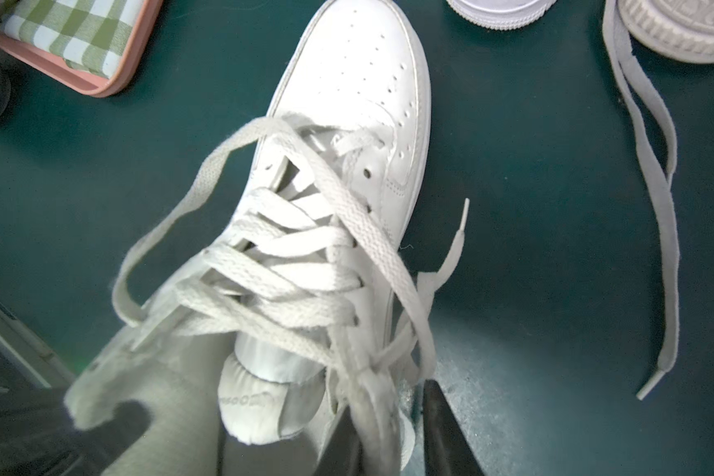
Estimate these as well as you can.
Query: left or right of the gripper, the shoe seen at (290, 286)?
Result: Easy: left.
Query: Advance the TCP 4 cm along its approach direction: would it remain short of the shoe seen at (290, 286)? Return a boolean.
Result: false
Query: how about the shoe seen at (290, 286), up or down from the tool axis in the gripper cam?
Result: Shift up, then it points at the shoe seen at (290, 286).
